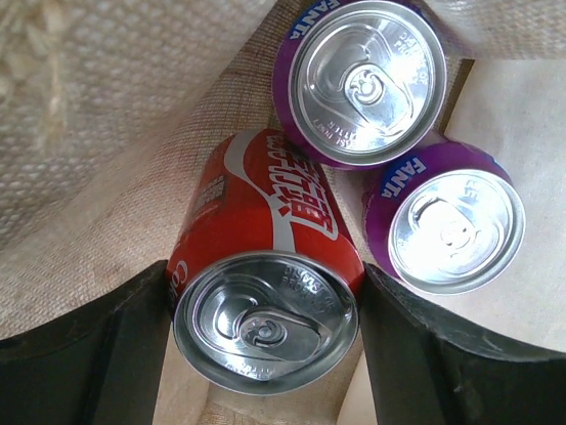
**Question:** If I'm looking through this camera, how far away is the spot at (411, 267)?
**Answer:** approx. 16.8 centimetres

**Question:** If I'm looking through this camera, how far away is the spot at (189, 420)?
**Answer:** approx. 28.8 centimetres

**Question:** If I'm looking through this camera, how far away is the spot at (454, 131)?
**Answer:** approx. 23.4 centimetres

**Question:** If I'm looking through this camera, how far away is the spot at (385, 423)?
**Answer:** approx. 10.4 centimetres

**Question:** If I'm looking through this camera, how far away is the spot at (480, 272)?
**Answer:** approx. 16.9 centimetres

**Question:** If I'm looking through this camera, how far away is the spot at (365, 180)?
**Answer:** approx. 18.4 centimetres

